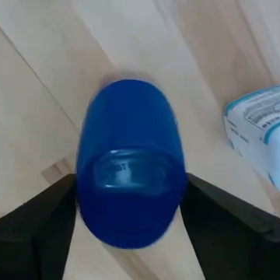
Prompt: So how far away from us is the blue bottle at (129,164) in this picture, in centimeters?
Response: It's about 8.3 centimeters away.

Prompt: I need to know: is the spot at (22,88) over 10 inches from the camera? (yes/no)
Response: no

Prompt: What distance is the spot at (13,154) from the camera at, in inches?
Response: Around 6.8 inches.

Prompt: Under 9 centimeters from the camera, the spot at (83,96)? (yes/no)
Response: no

